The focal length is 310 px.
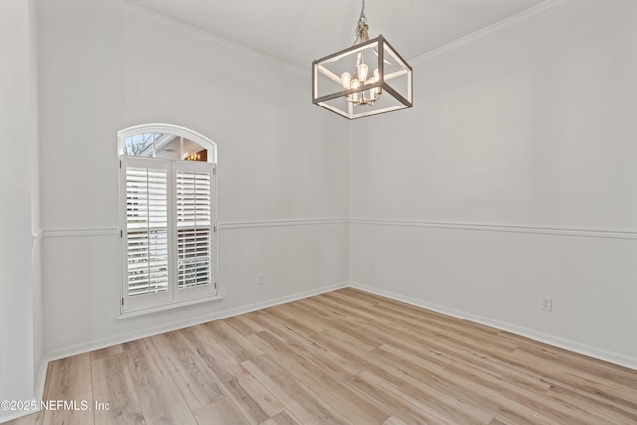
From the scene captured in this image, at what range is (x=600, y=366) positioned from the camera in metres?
2.57

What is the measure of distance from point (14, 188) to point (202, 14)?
231 centimetres

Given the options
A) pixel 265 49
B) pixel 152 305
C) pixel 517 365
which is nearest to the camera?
pixel 517 365

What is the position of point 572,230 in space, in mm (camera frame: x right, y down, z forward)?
(2372, 167, 2867)

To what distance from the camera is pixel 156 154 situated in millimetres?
3191

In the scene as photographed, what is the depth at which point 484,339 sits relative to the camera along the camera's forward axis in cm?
306

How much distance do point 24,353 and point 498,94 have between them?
463cm

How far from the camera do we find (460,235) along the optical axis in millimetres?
3680

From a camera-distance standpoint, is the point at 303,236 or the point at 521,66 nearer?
the point at 521,66

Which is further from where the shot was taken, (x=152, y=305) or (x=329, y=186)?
(x=329, y=186)

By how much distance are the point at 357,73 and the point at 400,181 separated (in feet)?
7.96

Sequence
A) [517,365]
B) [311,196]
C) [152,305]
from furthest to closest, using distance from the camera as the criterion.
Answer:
1. [311,196]
2. [152,305]
3. [517,365]

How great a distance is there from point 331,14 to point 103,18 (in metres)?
2.15

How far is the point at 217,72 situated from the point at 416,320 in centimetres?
367

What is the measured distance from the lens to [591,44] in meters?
2.75

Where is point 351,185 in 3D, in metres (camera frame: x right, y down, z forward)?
(0.55, -0.44, 5.03)

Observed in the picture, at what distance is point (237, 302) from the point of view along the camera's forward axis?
3760 millimetres

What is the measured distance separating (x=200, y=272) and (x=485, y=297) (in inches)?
127

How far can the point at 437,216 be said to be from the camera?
12.8 feet

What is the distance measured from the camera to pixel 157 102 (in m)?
3.13

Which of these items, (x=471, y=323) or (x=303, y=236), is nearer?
(x=471, y=323)

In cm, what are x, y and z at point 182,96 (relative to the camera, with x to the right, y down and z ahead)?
(-146, -125, 329)

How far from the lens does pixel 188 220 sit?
336 centimetres
